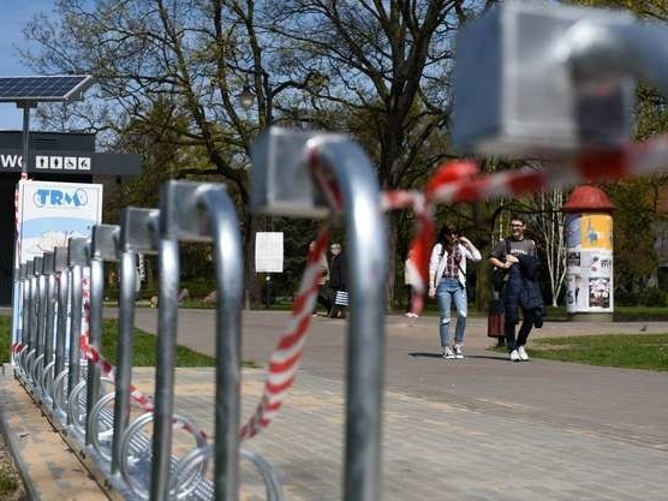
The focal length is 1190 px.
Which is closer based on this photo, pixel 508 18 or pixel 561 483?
pixel 508 18

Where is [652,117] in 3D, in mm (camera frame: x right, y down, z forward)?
(7324, -3062, 27133)

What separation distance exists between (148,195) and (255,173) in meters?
38.0

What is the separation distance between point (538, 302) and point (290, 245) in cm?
4804

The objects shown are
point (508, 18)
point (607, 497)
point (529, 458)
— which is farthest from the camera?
point (529, 458)

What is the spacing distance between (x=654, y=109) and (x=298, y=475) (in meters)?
22.5

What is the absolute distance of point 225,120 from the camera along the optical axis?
3740 centimetres

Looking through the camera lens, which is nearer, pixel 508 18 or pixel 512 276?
pixel 508 18

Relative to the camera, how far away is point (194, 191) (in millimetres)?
3471

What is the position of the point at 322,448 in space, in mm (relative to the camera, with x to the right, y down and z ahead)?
(-68, 1182, 7076)

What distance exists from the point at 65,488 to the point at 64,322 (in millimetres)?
2553

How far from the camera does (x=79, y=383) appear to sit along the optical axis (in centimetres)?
699

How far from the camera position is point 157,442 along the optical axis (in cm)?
386

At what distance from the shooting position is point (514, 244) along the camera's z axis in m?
15.6

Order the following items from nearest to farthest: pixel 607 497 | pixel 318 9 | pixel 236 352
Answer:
pixel 236 352
pixel 607 497
pixel 318 9

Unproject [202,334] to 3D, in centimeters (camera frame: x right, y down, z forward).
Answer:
(-223, 143, 2014)

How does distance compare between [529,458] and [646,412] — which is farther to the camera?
[646,412]

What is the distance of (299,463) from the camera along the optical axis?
6.52 meters

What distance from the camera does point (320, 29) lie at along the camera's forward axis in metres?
35.1

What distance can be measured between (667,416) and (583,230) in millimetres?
24426

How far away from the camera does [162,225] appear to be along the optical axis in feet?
12.1

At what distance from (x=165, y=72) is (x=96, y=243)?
30056 millimetres

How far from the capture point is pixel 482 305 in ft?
133
